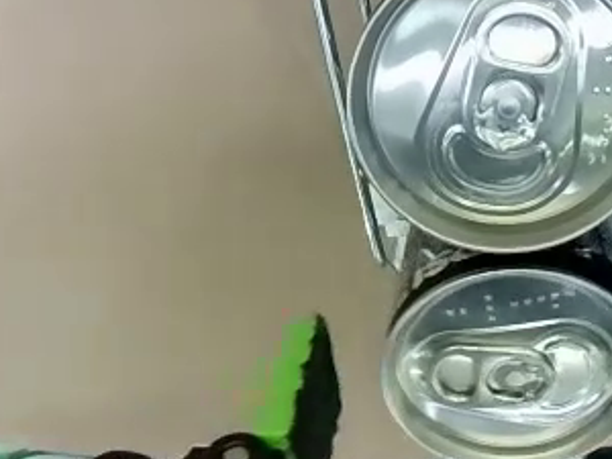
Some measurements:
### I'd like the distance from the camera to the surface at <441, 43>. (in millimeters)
About 112 millimeters.

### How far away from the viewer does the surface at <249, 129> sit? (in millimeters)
264 millimeters, roughly.

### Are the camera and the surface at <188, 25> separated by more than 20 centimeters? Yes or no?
yes

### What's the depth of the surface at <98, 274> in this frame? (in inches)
Depth: 12.3 inches.

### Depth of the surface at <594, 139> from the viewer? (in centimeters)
Somewhere near 11.6 centimeters.

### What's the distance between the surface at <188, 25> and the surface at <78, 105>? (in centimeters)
Estimated: 5.8 centimeters.

